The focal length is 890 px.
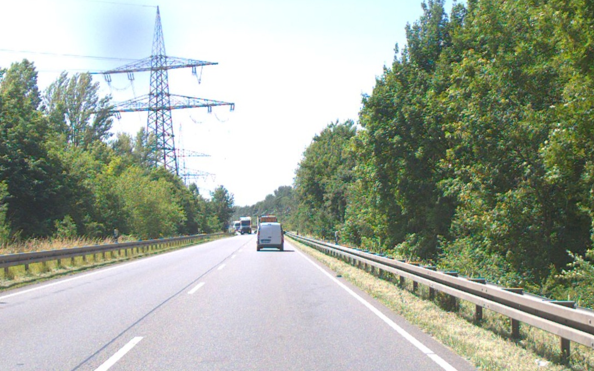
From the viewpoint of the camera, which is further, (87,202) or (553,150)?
(87,202)

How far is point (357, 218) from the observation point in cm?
6444

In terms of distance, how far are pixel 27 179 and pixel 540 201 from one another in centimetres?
3470

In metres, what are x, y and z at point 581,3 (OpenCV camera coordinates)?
(5.00, -3.05, 15.84)

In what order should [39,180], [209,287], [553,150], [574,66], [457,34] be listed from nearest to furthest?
[574,66] < [553,150] < [209,287] < [457,34] < [39,180]

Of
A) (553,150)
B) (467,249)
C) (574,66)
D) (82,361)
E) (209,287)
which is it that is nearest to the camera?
(82,361)

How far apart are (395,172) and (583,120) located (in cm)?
2560

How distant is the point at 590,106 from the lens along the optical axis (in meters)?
19.3

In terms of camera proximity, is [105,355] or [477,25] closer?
[105,355]

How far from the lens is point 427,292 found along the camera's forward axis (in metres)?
17.9

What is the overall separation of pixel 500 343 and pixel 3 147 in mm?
44329

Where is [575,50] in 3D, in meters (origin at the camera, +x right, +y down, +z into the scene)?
(5.04, -2.34, 16.26)

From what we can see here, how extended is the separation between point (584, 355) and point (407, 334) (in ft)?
9.98

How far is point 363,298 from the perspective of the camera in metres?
18.8

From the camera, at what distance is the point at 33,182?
51167 mm

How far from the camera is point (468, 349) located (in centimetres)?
1088

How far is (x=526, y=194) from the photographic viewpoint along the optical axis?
2409 cm

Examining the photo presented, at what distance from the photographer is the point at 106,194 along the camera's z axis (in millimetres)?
60751

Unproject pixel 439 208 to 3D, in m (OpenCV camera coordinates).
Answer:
(6.35, 0.96, 39.75)

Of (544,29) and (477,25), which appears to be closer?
(544,29)

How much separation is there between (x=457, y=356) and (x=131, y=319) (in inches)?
235

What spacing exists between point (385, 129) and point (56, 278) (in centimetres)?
1963

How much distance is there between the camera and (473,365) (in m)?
9.99
